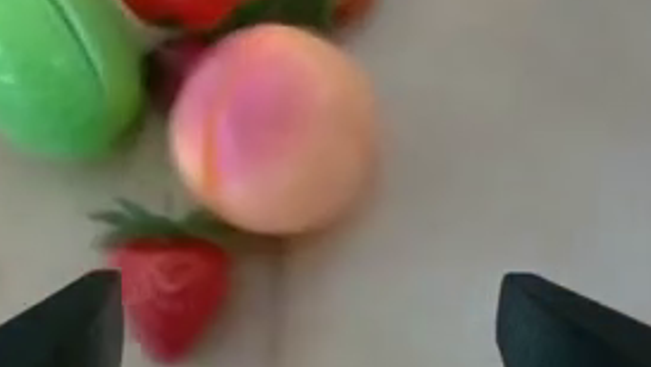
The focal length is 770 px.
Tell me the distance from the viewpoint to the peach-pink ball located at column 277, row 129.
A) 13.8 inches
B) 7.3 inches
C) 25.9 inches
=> B)
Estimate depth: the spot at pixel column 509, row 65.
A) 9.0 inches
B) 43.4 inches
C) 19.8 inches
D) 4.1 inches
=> A)
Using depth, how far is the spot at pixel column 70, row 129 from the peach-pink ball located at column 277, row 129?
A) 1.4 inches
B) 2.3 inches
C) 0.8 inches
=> B)
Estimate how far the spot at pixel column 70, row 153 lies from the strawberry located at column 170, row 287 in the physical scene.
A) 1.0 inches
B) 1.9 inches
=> B)
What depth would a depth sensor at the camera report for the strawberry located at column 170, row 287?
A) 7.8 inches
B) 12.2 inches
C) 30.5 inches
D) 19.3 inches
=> A)
